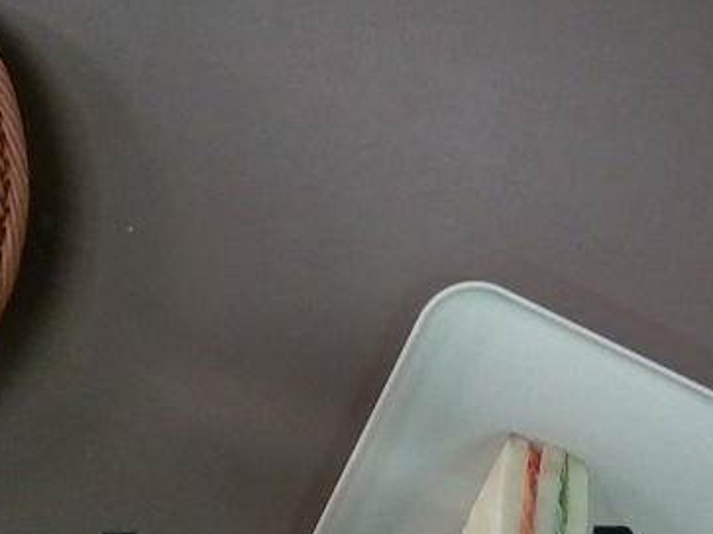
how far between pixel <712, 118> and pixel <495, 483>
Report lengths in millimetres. 231
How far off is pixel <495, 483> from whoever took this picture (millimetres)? 400
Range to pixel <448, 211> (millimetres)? 425
